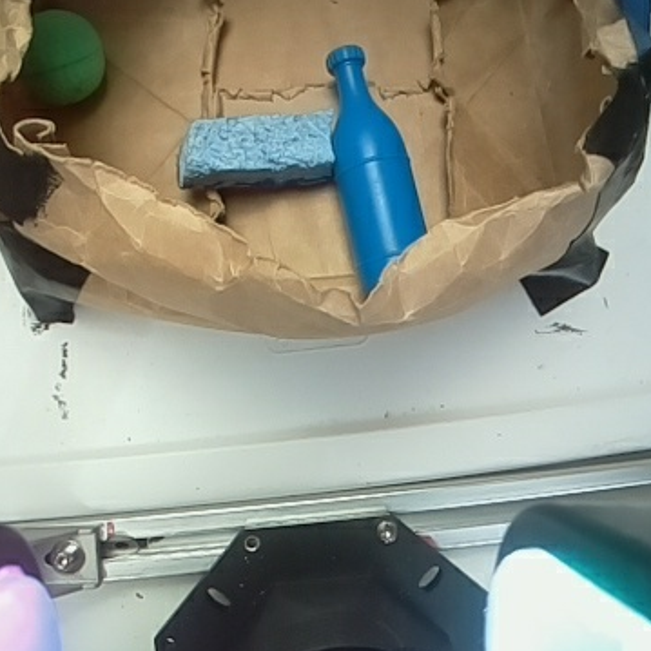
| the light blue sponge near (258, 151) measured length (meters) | 0.07 |
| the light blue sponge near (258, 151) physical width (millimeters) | 30 |
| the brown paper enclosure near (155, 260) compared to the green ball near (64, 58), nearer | brown paper enclosure |
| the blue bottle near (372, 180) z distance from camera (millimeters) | 255 |
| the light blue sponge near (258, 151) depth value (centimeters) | 25 |
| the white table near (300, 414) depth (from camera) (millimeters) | 278 |
